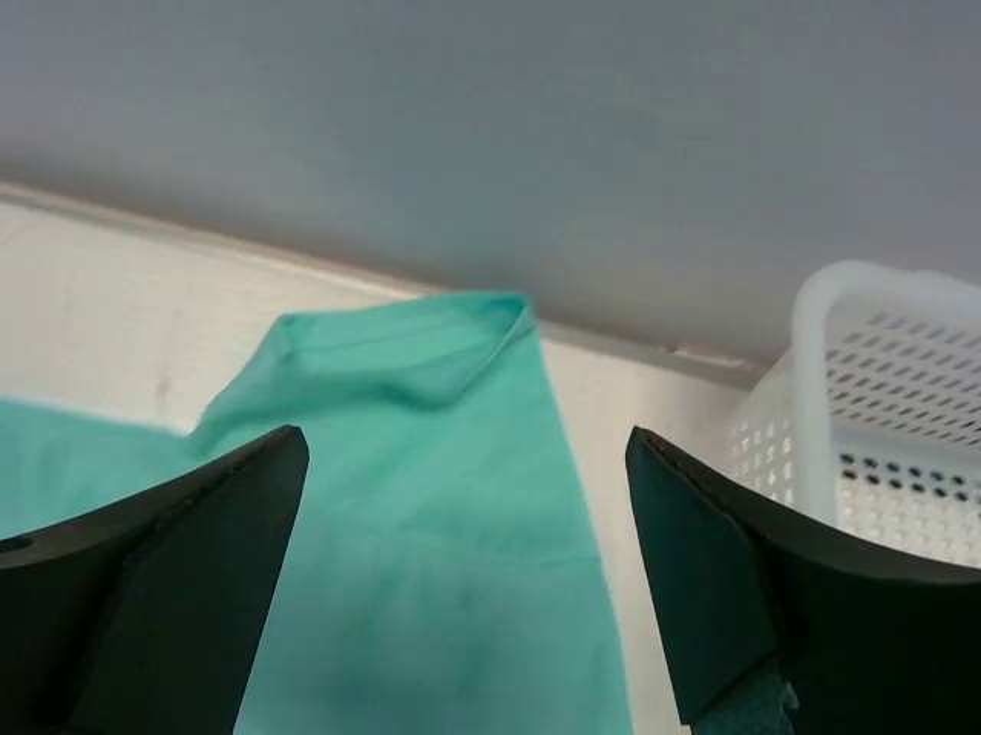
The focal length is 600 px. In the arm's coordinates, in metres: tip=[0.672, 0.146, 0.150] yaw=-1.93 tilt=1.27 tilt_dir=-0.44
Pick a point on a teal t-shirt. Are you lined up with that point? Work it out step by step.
Teal t-shirt: pixel (440, 604)
Spot straight below the gripper: (403, 515)
Error right in the picture ≈ 0.019 m
Error up in the picture ≈ -0.036 m
Picture right, in the arm's axes = (cos(yaw), sin(yaw)) = (cos(-1.93), sin(-1.93)) = (-0.352, -0.936)
Picture up, in the arm's axes = (-sin(yaw), cos(yaw)) = (0.936, -0.352)
Move = error right × picture right + error up × picture up = 0.019 × (-0.352, -0.936) + (-0.036) × (0.936, -0.352) = (-0.040, -0.005) m
New position = tip + move = (0.672, 0.146) + (-0.040, -0.005) = (0.632, 0.141) m
Length of the move = √((-0.040)² + (-0.005)²) = 0.040 m
Lined up (within 0.02 m)? 0.040 ≥ 0.02, so no
